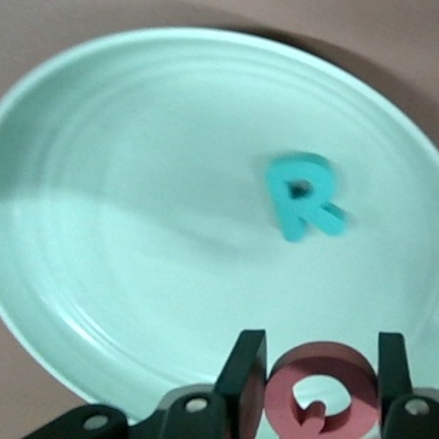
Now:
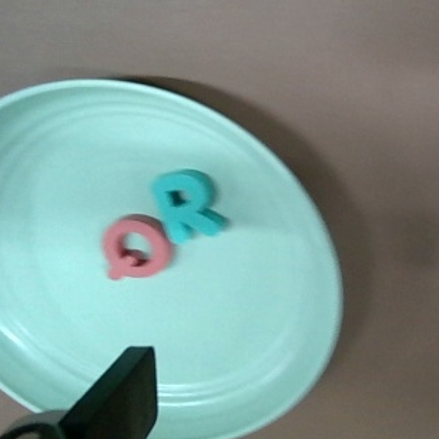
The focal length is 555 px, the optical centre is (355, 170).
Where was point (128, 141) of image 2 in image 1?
[248, 109]
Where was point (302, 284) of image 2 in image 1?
[422, 302]
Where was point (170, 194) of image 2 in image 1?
[290, 183]
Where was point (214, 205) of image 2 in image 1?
[339, 200]
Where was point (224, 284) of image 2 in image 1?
[324, 285]
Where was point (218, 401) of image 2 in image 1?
hidden
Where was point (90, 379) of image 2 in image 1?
[144, 362]
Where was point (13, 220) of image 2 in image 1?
[80, 177]
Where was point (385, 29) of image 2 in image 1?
out of view
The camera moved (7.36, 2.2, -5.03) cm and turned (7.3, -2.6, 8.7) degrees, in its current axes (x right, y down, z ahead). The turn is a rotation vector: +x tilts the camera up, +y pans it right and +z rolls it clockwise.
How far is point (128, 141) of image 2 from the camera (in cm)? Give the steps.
Match in image 1: (248, 109)
Lens distortion: small
Without the rotation = (248, 109) rotated by (-7.3, 2.6, -8.7) degrees = (272, 195)
Parallax in x = 272 - 128 = 144 px
Pixels from centre = 272 - 355 = -83 px
Depth = (focal length · move right - pixels from centre · move ahead) / parallax = (555 · 7.36 - (-83) · (-5.03)) / 144 = (4084.8 - 417.49) / 144 = 3667.31 / 144 = 25.5 cm
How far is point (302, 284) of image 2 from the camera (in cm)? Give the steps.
Match in image 1: (422, 302)
Lens distortion: small
Without the rotation = (422, 302) rotated by (-7.3, 2.6, -8.7) degrees = (476, 366)
Parallax in x = 476 - 302 = 174 px
Pixels from centre = 476 - 355 = 121 px
Depth = (focal length · move right - pixels from centre · move ahead) / parallax = (555 · 7.36 - 121 · (-5.03)) / 174 = (4084.8 - (-608.63)) / 174 = 4693.43 / 174 = 27.0 cm
